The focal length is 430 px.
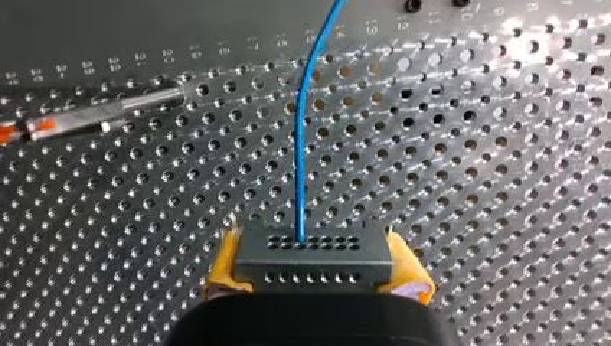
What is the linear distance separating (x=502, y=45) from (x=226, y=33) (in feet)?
0.591

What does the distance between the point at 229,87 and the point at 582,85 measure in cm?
23.5

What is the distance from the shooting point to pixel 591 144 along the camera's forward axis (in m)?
0.293

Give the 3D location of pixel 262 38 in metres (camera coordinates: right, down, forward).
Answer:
(-0.030, -0.099, 0.292)

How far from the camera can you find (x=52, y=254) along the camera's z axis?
357mm

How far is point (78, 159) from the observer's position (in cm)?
33.0

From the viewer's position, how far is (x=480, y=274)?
0.328m

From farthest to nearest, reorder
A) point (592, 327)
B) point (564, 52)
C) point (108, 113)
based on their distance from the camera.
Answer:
point (592, 327), point (564, 52), point (108, 113)

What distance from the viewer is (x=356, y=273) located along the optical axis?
0.108m

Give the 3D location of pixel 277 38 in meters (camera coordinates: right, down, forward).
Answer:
(-0.020, -0.098, 0.291)

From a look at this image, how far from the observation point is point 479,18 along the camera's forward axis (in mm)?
276

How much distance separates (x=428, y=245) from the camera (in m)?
0.325

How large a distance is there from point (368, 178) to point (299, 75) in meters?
0.087

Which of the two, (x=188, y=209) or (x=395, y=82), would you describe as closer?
(x=395, y=82)

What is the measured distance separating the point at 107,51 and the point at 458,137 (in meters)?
0.251

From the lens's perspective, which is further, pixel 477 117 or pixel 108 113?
pixel 477 117

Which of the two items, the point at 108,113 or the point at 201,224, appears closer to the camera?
the point at 108,113

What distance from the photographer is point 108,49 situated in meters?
0.303

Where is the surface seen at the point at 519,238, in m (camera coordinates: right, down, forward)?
(0.154, 0.039, 0.317)

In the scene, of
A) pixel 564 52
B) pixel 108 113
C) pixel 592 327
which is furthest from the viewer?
pixel 592 327

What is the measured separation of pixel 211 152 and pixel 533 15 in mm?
233

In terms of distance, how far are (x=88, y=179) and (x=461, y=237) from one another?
0.286m

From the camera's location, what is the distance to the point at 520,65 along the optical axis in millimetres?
283
